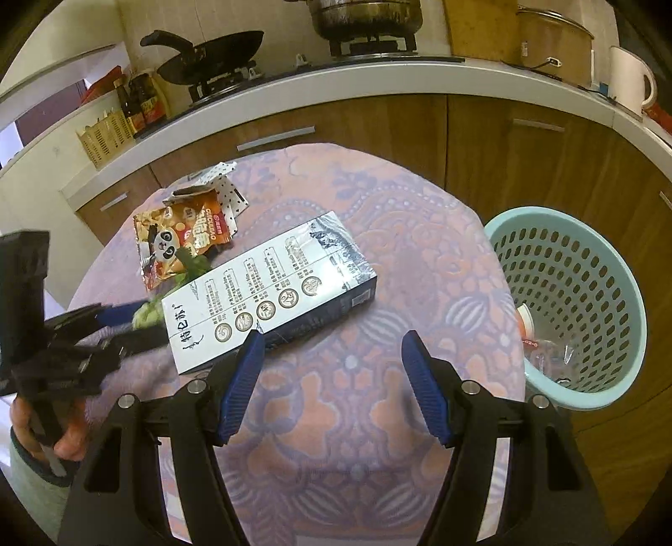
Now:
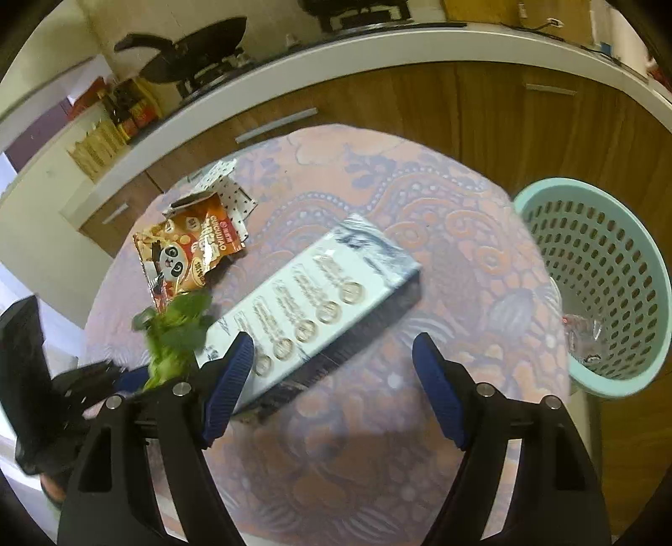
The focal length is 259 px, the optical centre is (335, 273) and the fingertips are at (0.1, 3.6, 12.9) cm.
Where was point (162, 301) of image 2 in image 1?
[151, 279]
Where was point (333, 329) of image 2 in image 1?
[289, 314]
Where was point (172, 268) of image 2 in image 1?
[164, 251]
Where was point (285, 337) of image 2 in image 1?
[246, 311]
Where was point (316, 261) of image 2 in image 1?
[286, 249]
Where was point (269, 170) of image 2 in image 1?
[264, 178]
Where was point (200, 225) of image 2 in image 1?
[195, 216]
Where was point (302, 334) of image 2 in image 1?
[262, 313]
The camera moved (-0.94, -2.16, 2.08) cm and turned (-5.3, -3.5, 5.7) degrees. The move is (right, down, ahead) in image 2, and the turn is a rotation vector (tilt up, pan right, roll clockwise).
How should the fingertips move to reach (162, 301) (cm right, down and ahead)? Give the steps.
In image 1: (151, 279)
Lens distortion: noticeable, but triangulation still works here
Without the rotation = (151, 279) rotated by (5.3, 3.5, -5.7) degrees = (174, 272)
Parallax in y = 272 − 301 = -29 px
Pixels from centre = 272 − 273 = -1 px
Depth = (focal length × move down − pixels from centre × move ahead) ÷ parallax = (259 × (-2.16) − (-1) × 2.08) ÷ (-29) = (-559.44 − (-2.08)) ÷ (-29) = -557.36 ÷ (-29) = 19.2 cm
Right of the camera ≈ -15.3 cm
Down from the camera ≈ 2.5 cm
From the fingertips = (right, down, depth) − fingertips = (-15.3, 2.5, 19.2) − (0.1, 3.6, 12.9) = (-15.4, -1.1, 6.3) cm
Is that point where the fingertips would close? no
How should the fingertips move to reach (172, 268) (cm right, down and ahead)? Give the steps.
In image 1: (164, 251)
Lens distortion: noticeable, but triangulation still works here
Without the rotation = (164, 251) rotated by (5.3, 3.5, -5.7) degrees = (182, 244)
Parallax in y = 244 − 268 = -24 px
Pixels from centre = 244 − 273 = -29 px
Depth = (focal length × move down − pixels from centre × move ahead) ÷ parallax = (259 × (-2.16) − (-29) × 2.08) ÷ (-24) = (-559.44 − (-60.32)) ÷ (-24) = -499.12 ÷ (-24) = 20.8 cm
Right of the camera ≈ -15.2 cm
Down from the camera ≈ -0.5 cm
From the fingertips = (right, down, depth) − fingertips = (-15.2, -0.5, 20.8) − (0.1, 3.6, 12.9) = (-15.3, -4.1, 7.9) cm
Is that point where the fingertips would close? no
